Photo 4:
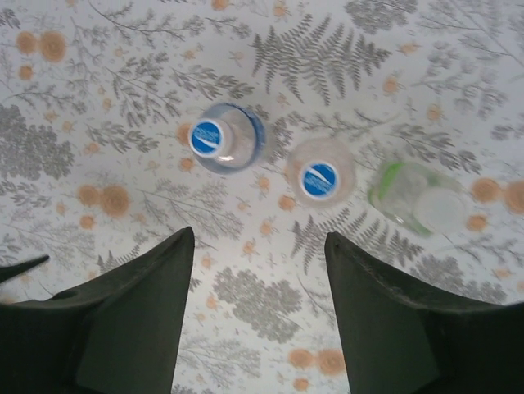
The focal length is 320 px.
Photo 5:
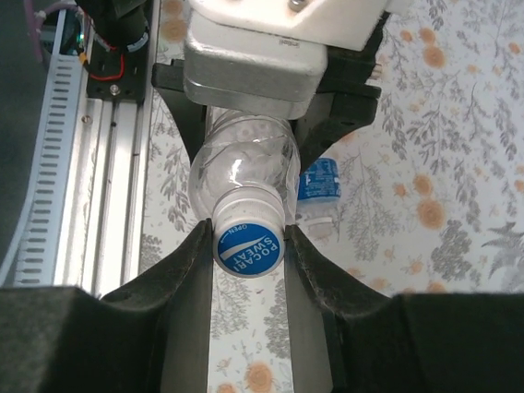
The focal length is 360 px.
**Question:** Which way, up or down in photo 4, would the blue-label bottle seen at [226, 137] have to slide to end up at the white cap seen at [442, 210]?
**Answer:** down

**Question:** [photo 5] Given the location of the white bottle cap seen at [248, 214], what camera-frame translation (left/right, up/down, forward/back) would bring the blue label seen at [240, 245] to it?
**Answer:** right: 0.1 in, up: 0.3 in, forward: 0.8 in

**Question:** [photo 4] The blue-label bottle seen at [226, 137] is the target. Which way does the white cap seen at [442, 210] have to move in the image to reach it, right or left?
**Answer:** left

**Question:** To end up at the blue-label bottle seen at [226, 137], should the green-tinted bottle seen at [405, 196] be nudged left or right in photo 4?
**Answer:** left

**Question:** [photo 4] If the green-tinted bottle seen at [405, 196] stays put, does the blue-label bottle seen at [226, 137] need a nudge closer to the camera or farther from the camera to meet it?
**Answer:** farther

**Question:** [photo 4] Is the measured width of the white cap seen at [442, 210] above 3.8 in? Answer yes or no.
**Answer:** no

